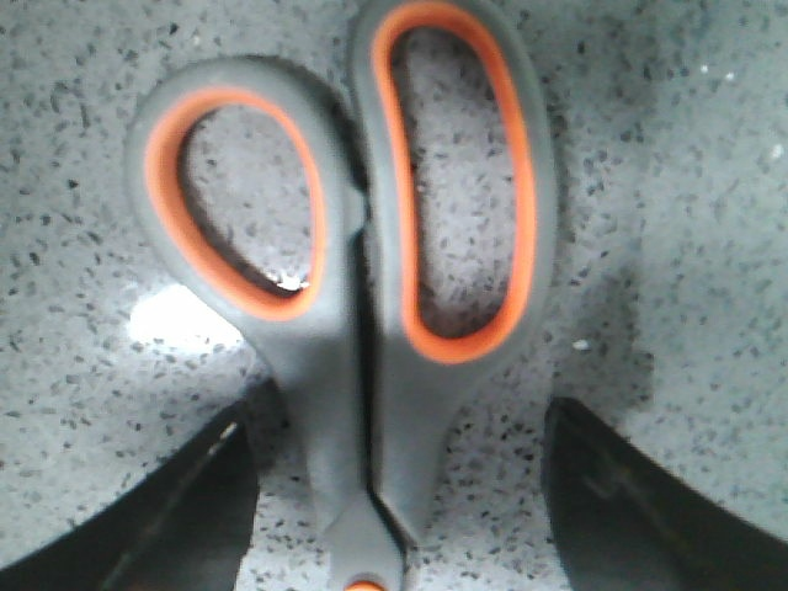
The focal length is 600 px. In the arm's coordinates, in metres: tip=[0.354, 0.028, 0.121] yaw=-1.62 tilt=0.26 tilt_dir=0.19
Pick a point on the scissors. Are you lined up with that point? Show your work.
Scissors: pixel (373, 434)
Spot straight below the gripper: (402, 444)
Gap right in the picture ≈ -0.006 m
Gap up in the picture ≈ 0.002 m
Picture right, in the arm's axes = (cos(yaw), sin(yaw)) = (cos(-1.62), sin(-1.62)) = (-0.049, -0.999)
Picture up, in the arm's axes = (-sin(yaw), cos(yaw)) = (0.999, -0.049)
Move = gap right × picture right + gap up × picture up = -0.006 × (-0.049, -0.999) + 0.002 × (0.999, -0.049) = (0.002, 0.006) m
Target = tip + move = (0.354, 0.028) + (0.002, 0.006) = (0.356, 0.034) m
Distance to move = √(0.002² + 0.006²) = 0.006 m
Lined up (within 0.02 m)? 0.006 < 0.02, so yes
